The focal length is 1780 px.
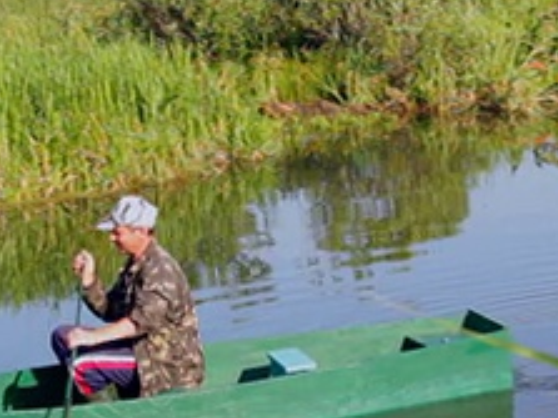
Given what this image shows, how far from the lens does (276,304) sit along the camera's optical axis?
508 inches

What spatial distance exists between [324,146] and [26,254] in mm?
6306

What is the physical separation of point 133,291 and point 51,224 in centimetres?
761

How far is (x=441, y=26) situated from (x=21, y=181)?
22.9 feet

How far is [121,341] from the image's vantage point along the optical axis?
953 centimetres

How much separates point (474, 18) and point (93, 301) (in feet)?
47.1

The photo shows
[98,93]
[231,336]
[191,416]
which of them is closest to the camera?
[191,416]

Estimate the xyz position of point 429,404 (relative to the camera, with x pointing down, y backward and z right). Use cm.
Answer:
(108, -979, 83)

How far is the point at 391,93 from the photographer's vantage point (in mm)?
22699

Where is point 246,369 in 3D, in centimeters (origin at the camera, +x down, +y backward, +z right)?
(92, -1025, -19)

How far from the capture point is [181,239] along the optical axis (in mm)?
15770

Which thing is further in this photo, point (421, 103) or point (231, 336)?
point (421, 103)

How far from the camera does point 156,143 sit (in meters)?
18.7

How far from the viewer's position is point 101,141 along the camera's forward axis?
1814cm

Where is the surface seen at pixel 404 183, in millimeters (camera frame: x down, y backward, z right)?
(-255, -18156, 1278)

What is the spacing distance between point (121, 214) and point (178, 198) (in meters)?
8.86

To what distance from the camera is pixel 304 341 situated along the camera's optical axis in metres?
10.3

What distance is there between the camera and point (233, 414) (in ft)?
30.5

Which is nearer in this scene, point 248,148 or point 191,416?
point 191,416

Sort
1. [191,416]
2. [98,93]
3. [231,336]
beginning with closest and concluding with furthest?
[191,416]
[231,336]
[98,93]

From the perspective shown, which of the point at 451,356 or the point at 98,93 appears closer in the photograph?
the point at 451,356

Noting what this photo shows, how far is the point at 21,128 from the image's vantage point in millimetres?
17683

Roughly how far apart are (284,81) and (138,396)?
1374cm
